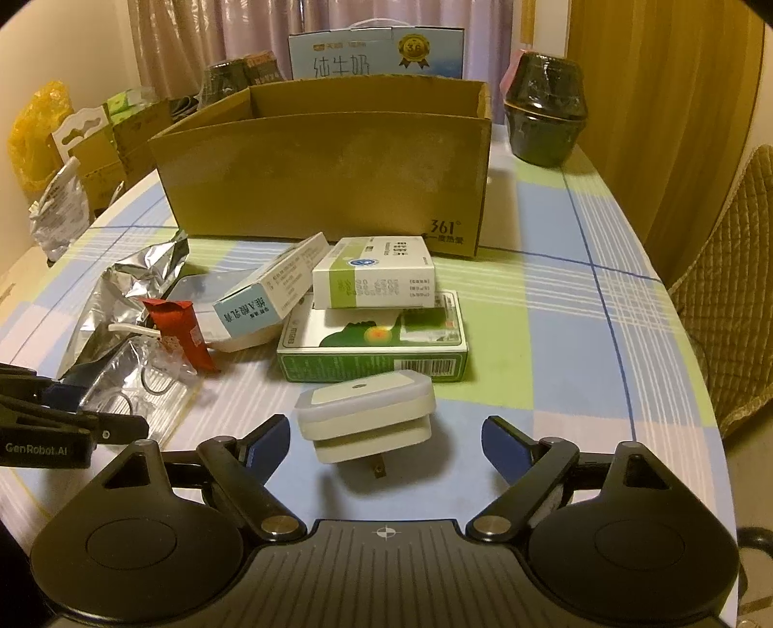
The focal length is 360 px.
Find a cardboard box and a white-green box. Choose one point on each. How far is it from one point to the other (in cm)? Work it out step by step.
Cardboard box: at (350, 155), depth: about 26.1 cm
White-green box: at (382, 271), depth: about 20.5 cm
Offset across the image: about 10.8 cm
Depth offset = 26.1 - 20.5 = 5.6 cm
Distance = sqrt(offset across the image^2 + depth offset^2) = sqrt(10.8^2 + 5.6^2) = 12.2 cm
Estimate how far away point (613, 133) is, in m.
0.55
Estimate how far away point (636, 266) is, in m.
0.31
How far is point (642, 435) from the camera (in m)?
0.19
